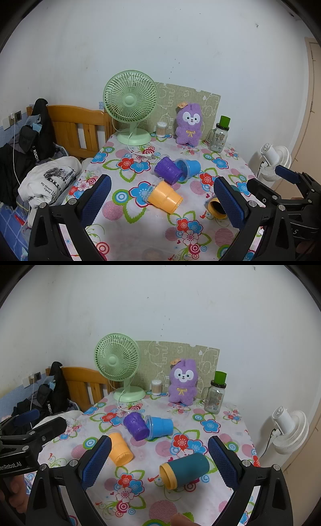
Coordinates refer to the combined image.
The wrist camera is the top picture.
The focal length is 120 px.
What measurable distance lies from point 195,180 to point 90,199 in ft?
1.272

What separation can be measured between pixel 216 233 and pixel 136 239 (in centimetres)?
19.4

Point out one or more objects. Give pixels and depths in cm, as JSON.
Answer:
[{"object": "purple plush toy", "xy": [189, 124], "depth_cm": 59.4}, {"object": "green lid", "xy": [224, 121], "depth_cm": 54.2}, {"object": "purple cup", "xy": [168, 169], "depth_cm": 35.9}, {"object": "blue cup", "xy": [188, 167], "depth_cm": 36.1}, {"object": "cotton swab jar", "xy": [161, 129], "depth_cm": 66.1}, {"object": "green fan", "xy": [130, 104], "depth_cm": 43.2}]

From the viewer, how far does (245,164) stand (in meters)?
0.527

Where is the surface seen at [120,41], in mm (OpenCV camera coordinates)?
(-220, -531, 482)

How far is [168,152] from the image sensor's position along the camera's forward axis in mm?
549

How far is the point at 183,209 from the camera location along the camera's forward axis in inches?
11.53

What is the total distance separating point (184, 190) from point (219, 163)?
0.255 m

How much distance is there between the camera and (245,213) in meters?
0.055

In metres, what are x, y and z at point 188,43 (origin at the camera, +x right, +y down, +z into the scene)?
(0.140, -0.504, 0.492)

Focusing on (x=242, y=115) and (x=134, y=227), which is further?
(x=242, y=115)

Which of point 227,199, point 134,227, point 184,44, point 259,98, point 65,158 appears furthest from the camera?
point 259,98

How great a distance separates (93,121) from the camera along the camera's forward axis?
64.5 centimetres

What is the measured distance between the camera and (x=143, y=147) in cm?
55.3

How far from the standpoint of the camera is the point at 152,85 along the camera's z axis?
0.431 metres

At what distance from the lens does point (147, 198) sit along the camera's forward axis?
29.6cm

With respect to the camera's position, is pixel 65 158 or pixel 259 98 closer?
pixel 65 158

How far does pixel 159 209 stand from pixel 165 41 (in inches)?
28.32
